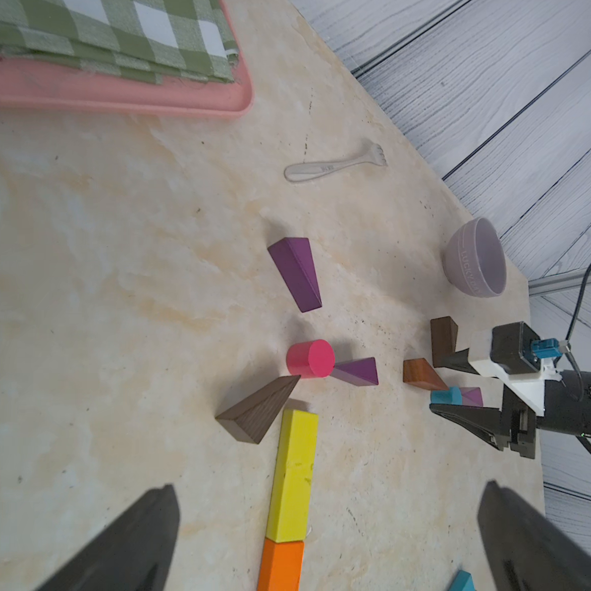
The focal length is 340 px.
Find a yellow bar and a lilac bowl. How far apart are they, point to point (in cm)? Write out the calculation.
Yellow bar: at (299, 423), depth ~ 27.7 cm
Lilac bowl: at (474, 261), depth ~ 47.0 cm
Gap in the image plane ~ 27.4 cm
Depth gap = 47.0 - 27.7 = 19.3 cm
Distance = sqrt(gap in the image plane**2 + depth gap**2) = sqrt(27.4**2 + 19.3**2) = 33.5 cm
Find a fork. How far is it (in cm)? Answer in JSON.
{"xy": [306, 171], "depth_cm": 35.0}
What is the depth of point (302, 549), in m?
0.258
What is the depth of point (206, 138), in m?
0.276
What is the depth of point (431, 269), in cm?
50.4
